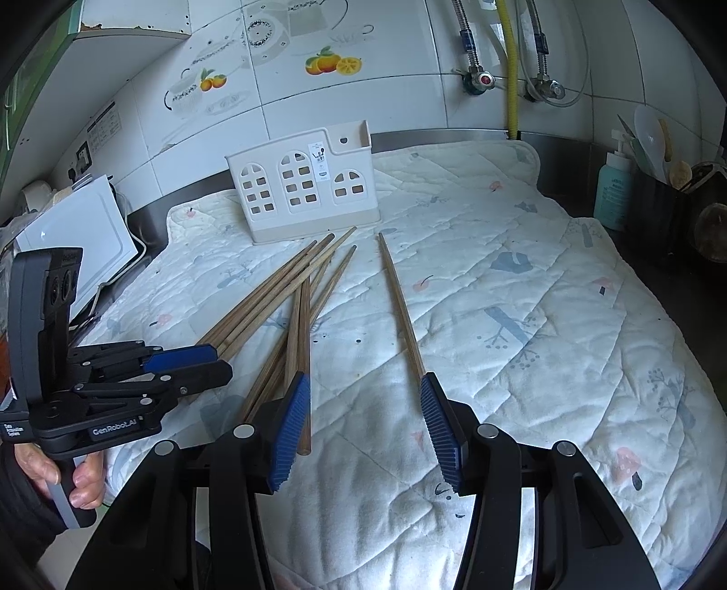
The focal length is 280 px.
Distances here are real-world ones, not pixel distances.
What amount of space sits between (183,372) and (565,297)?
291 millimetres

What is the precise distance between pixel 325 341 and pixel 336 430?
0.240 feet

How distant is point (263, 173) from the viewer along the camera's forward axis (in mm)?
317

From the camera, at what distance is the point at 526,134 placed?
36.1 cm

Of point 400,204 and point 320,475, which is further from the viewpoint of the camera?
point 400,204

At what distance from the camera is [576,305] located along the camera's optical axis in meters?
0.182

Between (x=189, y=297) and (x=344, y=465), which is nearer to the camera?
(x=344, y=465)

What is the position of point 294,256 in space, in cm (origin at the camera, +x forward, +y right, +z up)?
(32.7, -8.2, 6.3)

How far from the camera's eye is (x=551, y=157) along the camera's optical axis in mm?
375

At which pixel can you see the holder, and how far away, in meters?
[304, 191], 0.334 meters

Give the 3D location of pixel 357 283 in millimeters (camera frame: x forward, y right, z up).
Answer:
(260, -5, 23)

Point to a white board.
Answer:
(77, 231)

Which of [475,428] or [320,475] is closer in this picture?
[475,428]

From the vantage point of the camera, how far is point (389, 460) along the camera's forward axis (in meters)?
0.128

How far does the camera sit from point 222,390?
18.3cm

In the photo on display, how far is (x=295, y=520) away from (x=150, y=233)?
30.81 inches

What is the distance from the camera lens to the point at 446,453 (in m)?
0.079

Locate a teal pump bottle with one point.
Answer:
(613,191)

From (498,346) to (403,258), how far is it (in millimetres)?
143

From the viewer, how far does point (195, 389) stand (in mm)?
151

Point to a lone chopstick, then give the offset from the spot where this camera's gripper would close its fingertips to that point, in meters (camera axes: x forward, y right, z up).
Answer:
[400, 299], offset (0.093, 0.029, 0.044)
